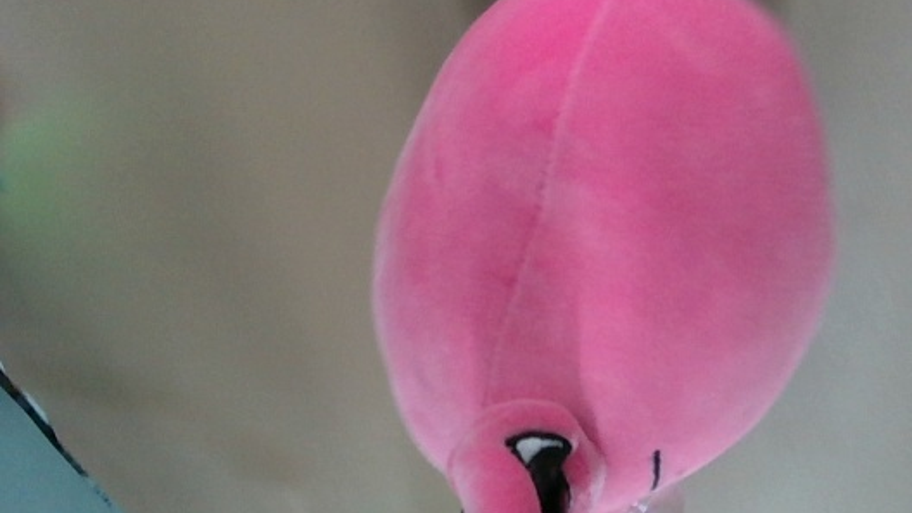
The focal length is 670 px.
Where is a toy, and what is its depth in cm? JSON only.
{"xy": [605, 211], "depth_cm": 16.6}
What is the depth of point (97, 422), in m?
0.749
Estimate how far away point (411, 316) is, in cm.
16.8
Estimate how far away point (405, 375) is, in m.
0.169
